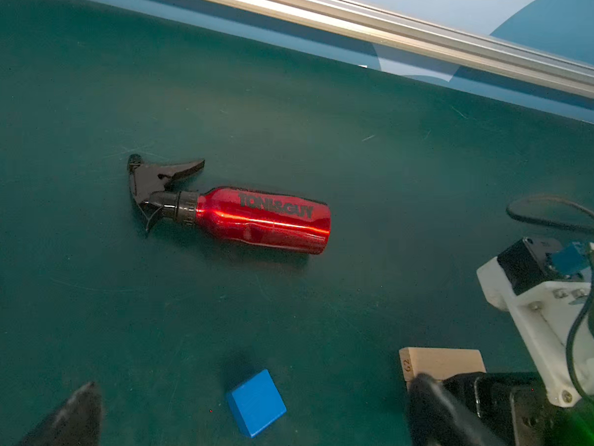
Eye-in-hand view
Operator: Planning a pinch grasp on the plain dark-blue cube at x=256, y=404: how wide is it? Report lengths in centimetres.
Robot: Approx. 3.4 cm.
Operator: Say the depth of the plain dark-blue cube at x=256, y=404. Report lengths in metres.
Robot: Approx. 0.227 m.
